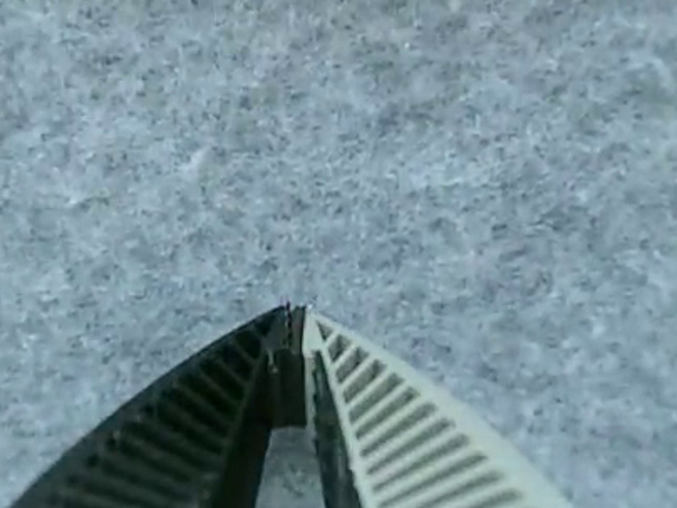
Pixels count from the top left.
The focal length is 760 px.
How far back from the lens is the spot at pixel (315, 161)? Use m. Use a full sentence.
From the lens, the spot at pixel (315, 161) is about 0.12 m away.
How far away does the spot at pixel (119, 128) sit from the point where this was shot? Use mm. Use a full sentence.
Looking through the camera, the spot at pixel (119, 128) is about 117 mm away.
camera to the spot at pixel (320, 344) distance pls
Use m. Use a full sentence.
Looking through the camera, the spot at pixel (320, 344) is about 0.11 m away.
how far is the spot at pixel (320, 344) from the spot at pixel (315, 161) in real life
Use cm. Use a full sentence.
The distance of the spot at pixel (315, 161) from the spot at pixel (320, 344) is about 3 cm.
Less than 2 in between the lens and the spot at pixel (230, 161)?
No.
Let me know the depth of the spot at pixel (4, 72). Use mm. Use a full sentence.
The spot at pixel (4, 72) appears at a camera distance of 118 mm.
